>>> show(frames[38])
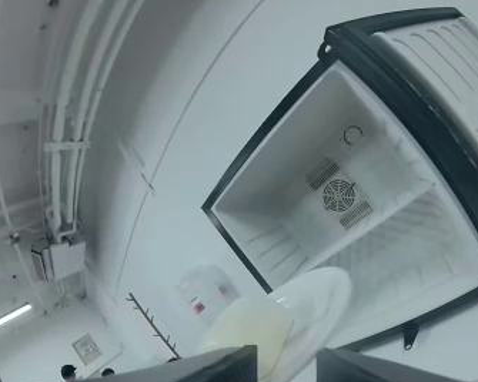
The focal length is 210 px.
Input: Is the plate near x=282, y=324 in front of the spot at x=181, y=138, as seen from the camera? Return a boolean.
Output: true
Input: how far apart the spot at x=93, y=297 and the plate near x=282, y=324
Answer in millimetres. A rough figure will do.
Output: 5532
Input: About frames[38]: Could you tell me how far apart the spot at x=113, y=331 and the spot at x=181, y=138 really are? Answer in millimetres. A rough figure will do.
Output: 4664
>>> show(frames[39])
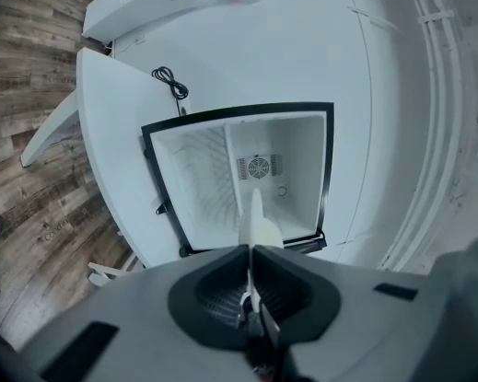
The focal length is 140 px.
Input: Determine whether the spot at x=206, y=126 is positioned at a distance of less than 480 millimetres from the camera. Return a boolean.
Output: true
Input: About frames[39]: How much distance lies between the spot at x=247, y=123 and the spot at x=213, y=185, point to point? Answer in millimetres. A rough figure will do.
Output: 274
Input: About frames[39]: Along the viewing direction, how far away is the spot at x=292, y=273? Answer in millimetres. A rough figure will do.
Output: 66
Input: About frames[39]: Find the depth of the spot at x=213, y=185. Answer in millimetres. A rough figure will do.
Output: 562
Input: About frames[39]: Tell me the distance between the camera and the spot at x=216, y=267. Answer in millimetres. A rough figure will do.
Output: 76
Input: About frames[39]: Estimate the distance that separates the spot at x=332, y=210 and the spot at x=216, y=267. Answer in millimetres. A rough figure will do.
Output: 1454
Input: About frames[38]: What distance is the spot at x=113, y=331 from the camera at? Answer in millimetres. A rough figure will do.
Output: 3863
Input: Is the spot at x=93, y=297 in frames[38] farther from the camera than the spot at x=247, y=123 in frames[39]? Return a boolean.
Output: true
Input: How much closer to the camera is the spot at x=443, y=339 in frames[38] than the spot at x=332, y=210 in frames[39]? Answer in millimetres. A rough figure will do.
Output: 1003
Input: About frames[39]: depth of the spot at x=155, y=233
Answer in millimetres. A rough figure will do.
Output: 336
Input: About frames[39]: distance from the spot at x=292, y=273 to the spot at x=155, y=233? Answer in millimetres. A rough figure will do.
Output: 371
